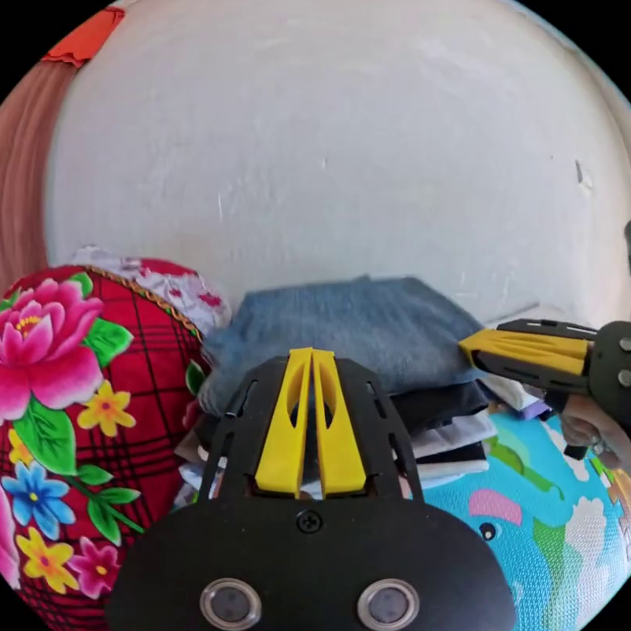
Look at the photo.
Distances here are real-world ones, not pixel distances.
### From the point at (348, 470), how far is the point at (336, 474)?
0.4 cm

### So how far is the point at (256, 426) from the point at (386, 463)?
4.8 cm

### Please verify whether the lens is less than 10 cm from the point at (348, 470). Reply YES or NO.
YES

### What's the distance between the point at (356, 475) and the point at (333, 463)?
0.8 cm

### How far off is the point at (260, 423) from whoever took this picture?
7.3 cm

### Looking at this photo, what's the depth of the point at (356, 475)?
5.6 cm

